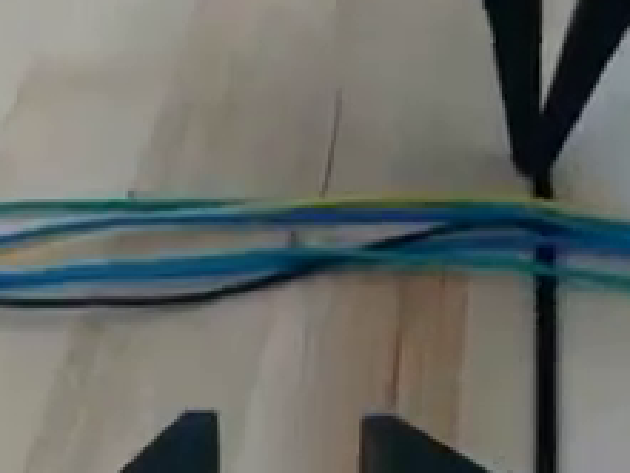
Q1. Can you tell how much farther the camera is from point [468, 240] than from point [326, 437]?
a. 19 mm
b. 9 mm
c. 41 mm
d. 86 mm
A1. c.

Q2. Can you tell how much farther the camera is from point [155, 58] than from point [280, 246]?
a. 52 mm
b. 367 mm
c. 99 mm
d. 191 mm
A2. a.

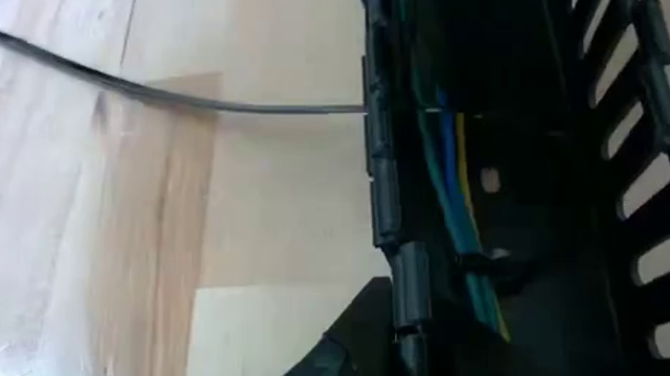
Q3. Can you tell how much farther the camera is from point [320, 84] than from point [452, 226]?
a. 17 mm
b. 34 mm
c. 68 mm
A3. b.

